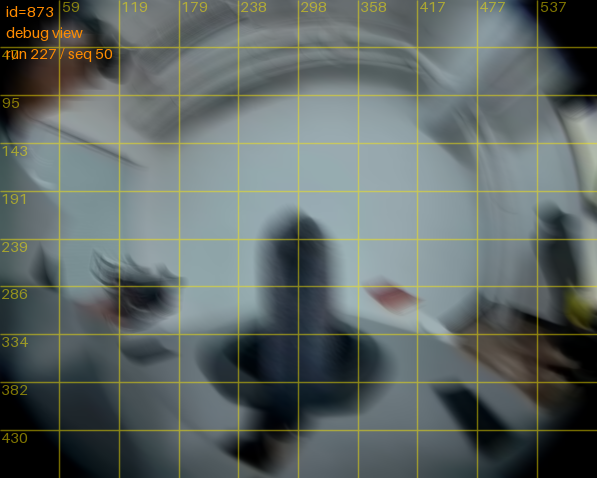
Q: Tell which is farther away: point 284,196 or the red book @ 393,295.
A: point 284,196
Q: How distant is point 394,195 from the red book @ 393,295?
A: 69.9 centimetres
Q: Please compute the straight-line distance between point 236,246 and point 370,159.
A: 120.3 centimetres
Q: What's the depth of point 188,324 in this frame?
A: 101.1 centimetres
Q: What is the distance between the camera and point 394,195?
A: 90.6 centimetres
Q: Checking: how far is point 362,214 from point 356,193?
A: 15.1 centimetres
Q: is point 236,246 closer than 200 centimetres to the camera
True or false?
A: true
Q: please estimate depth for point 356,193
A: 93.0 centimetres
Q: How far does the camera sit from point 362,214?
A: 92.5 centimetres
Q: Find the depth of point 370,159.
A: 92.6 centimetres
